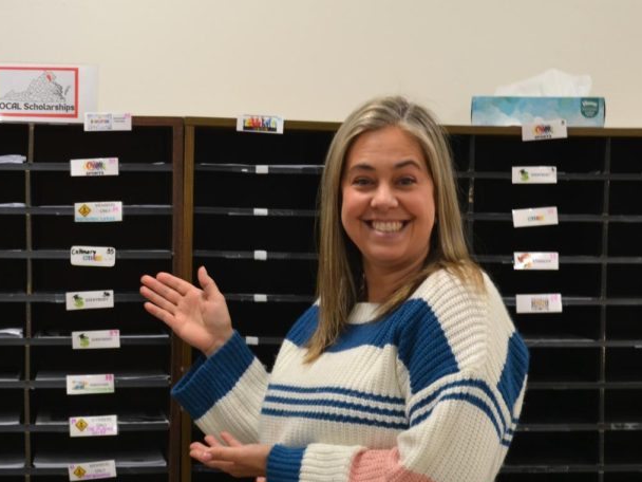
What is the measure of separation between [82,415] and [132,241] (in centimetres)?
45

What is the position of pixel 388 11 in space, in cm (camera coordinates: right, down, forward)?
(18, -62, 230)

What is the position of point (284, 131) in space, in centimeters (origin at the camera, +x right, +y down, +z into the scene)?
(-9, -26, 201)

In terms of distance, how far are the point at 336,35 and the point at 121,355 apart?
3.33ft

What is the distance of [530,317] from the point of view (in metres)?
2.24

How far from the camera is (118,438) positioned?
211cm

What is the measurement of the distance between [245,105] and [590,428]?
1.18 metres

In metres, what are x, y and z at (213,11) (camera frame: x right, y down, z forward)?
(-0.28, -0.60, 2.23)

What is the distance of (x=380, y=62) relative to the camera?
7.53 ft

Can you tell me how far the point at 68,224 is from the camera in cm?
212

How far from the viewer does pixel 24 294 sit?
1.87 meters

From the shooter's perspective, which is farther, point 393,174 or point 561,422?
point 561,422

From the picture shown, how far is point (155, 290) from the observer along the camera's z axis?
1749mm

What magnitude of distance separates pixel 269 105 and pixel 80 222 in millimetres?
585

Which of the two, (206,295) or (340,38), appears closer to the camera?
(206,295)

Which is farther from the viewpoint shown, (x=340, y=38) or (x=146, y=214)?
(x=340, y=38)

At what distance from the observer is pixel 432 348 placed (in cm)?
121

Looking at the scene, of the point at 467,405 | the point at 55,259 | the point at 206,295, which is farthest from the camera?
the point at 55,259

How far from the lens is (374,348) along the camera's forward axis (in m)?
1.29

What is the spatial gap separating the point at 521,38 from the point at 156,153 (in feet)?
3.39

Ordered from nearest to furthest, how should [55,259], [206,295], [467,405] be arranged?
[467,405] < [206,295] < [55,259]

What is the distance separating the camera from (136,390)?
6.95ft

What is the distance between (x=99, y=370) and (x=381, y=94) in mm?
1041
